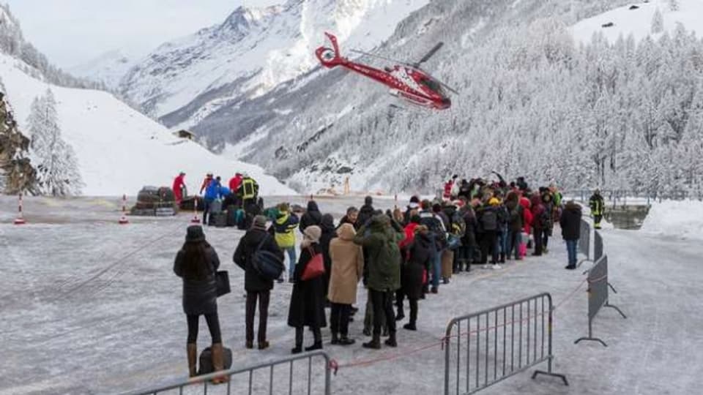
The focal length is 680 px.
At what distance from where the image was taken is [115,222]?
2428 cm

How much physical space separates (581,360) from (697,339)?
2660mm

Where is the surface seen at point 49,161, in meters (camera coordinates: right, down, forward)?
(-32.31, -3.88, 72.81)

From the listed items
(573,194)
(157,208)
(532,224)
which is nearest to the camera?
(532,224)

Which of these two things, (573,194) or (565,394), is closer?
(565,394)

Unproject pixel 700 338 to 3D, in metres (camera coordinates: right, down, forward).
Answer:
(5.71, 2.31, 11.14)

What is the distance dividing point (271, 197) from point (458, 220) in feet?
87.7

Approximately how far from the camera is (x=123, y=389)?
7.90 metres

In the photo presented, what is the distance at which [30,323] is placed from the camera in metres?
11.0

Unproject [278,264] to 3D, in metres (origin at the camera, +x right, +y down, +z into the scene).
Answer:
(-0.97, 0.89, 9.03)

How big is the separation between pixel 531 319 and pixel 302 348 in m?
4.65

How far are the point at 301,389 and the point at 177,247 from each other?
1173cm

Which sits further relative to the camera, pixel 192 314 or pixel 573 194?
pixel 573 194

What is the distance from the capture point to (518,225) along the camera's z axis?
17.9 meters

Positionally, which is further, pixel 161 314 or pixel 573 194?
pixel 573 194

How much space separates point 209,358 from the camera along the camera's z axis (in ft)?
26.3

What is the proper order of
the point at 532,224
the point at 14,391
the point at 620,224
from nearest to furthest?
1. the point at 14,391
2. the point at 532,224
3. the point at 620,224

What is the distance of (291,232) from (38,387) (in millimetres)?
5742

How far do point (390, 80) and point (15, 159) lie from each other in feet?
134

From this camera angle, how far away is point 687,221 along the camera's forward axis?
27.8 meters

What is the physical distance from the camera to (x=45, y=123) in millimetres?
75562

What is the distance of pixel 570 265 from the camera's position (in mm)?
17359

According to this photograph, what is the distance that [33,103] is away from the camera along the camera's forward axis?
7700 cm
